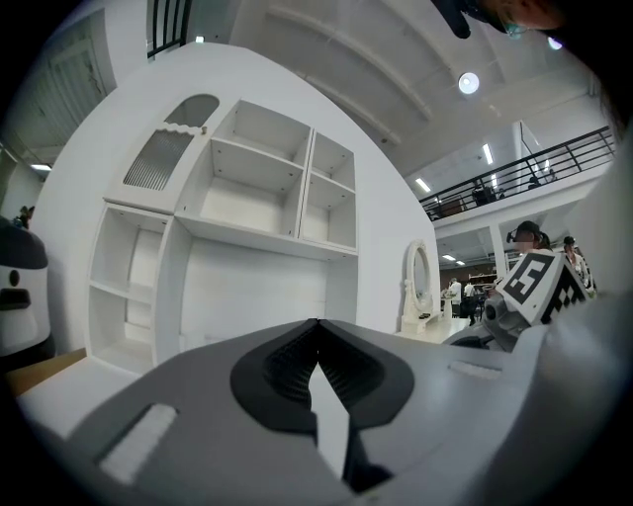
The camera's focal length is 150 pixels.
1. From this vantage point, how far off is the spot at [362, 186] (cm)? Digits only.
109.7
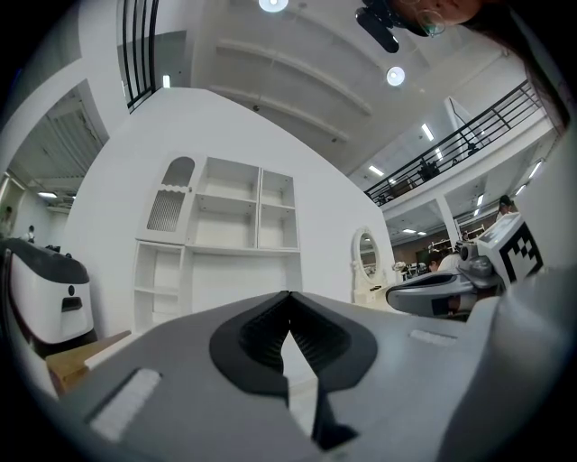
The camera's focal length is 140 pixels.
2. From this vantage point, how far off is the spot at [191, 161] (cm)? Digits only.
71.5
